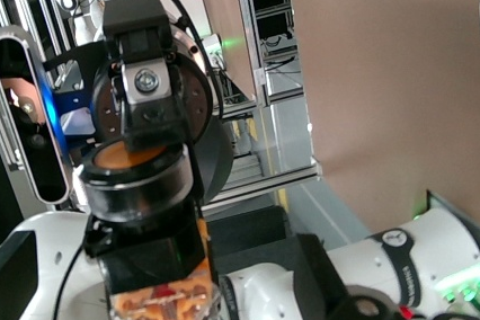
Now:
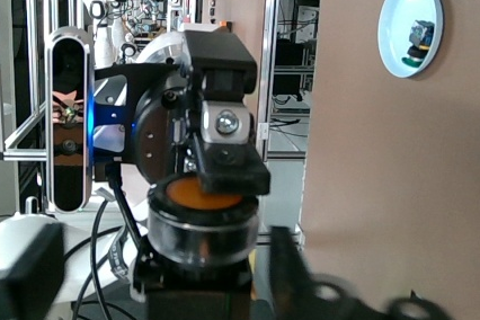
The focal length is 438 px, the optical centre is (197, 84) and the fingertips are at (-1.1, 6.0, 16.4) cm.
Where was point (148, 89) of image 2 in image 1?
[98, 67]
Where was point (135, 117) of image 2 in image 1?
[92, 97]
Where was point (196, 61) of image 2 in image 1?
[108, 29]
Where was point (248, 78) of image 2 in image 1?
[162, 32]
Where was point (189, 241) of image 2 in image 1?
[124, 200]
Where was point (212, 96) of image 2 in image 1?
[131, 59]
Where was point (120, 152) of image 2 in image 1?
[92, 134]
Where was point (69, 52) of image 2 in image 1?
[10, 52]
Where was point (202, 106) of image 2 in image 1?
[122, 71]
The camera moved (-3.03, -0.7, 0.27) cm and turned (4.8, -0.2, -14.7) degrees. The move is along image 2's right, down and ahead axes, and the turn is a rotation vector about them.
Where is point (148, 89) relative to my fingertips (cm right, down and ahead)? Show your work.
Same point in image 1: (98, 67)
Lens distortion: small
With the camera's turn undone = (98, 67) rotated by (-4.8, 0.2, 14.7) degrees = (103, 79)
Disparity in x = 103 - 148 = -45 px
Pixels from centre = 103 - 197 = -94 px
Depth = (focal length * move right - pixels from centre * move ahead) / disparity = (438 * (-3.03) - (-94) * 0.27) / (-45) = (-1327.14 - (-25.38)) / (-45) = -1301.76 / (-45) = 28.9 cm
Right of the camera = (x - centre x) * depth / focal length = (148 - 197) * 28.9 / 438 = -3.2 cm
Down from the camera = (y - centre y) * depth / focal length = (89 - 84) * 28.9 / 438 = 0.3 cm
Offset = (right, down, depth) - fingertips = (-3.2, 0.3, 28.9) - (-1.1, 6.0, 16.4) = (-2.1, -5.7, 12.5) cm
Between the fingers? no
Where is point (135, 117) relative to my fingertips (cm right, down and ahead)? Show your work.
Same point in image 1: (92, 97)
Lens distortion: small
With the camera's turn undone = (92, 97) rotated by (-4.8, 0.2, 14.7) degrees = (89, 106)
Disparity in x = 89 - 135 = -46 px
Pixels from centre = 89 - 197 = -108 px
Depth = (focal length * move right - pixels from centre * move ahead) / disparity = (438 * (-3.03) - (-108) * 0.27) / (-46) = (-1327.14 - (-29.16)) / (-46) = -1297.98 / (-46) = 28.2 cm
Right of the camera = (x - centre x) * depth / focal length = (135 - 197) * 28.2 / 438 = -4.0 cm
Down from the camera = (y - centre y) * depth / focal length = (117 - 84) * 28.2 / 438 = 2.1 cm
Offset = (right, down, depth) - fingertips = (-4.0, 2.1, 28.2) - (-1.1, 6.0, 16.4) = (-2.9, -3.9, 11.8) cm
Between the fingers? no
